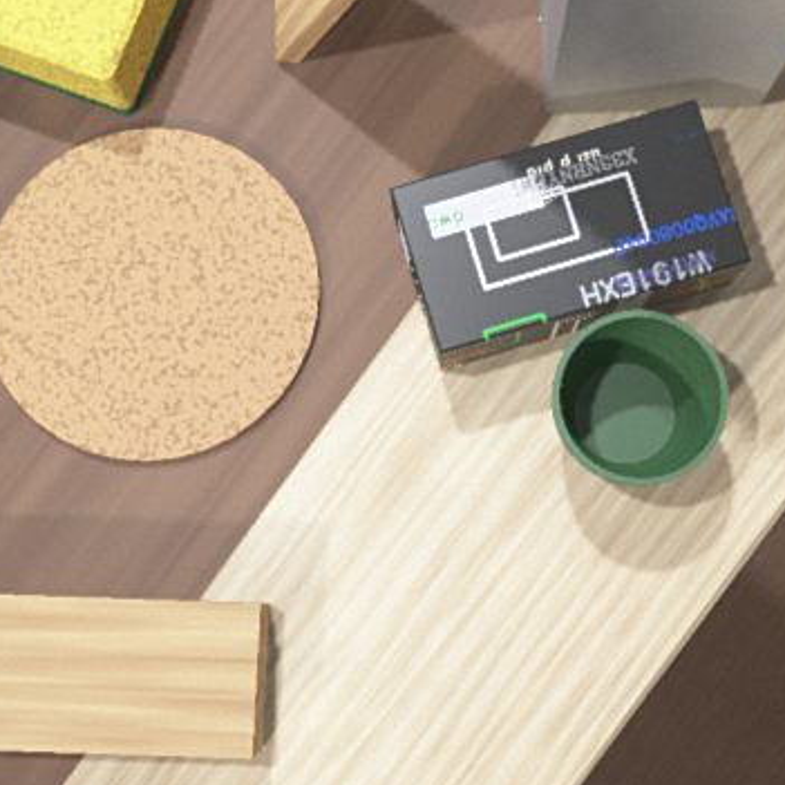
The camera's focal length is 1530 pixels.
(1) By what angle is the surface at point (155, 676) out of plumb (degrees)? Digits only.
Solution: 90
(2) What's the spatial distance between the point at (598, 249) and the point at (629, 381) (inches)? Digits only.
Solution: 2.0
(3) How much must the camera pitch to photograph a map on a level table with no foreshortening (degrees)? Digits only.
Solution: 8
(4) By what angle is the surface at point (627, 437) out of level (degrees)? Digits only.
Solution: 0
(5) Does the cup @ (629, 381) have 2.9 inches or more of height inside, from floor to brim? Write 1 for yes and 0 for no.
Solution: 0
